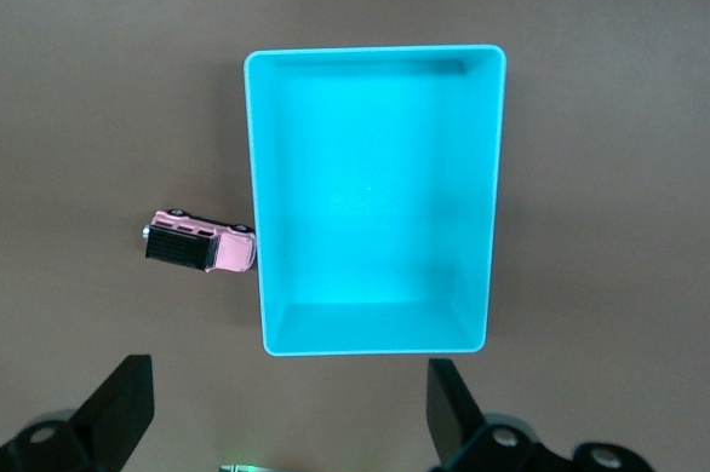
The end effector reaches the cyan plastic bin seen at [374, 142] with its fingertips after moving 2.8 inches right, 3.1 inches up and 15.4 inches forward.
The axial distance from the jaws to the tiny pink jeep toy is 14.7 inches.
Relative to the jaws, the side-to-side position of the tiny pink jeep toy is 5.8 inches left.
